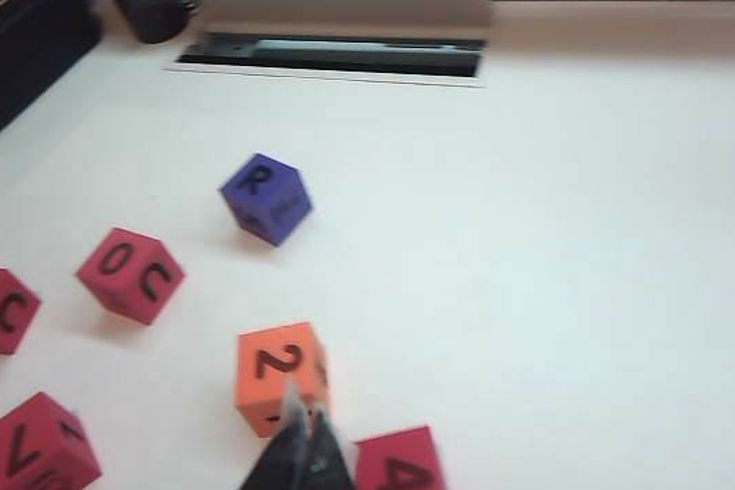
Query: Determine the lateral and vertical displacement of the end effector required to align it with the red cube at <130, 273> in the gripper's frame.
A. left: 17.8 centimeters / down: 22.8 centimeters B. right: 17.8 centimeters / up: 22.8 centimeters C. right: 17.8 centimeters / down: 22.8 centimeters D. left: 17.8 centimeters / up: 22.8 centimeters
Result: A
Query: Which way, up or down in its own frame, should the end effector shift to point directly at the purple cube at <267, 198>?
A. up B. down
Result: B
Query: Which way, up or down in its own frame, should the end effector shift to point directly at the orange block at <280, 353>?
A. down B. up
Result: A
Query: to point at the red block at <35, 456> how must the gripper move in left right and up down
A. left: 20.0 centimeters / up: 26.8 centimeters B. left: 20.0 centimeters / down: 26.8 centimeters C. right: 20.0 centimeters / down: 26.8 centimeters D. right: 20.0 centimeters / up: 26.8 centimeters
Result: B
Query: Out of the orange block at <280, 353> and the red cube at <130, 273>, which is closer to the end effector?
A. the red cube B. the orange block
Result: B
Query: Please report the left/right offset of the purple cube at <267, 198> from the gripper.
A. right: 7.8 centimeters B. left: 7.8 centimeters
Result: B
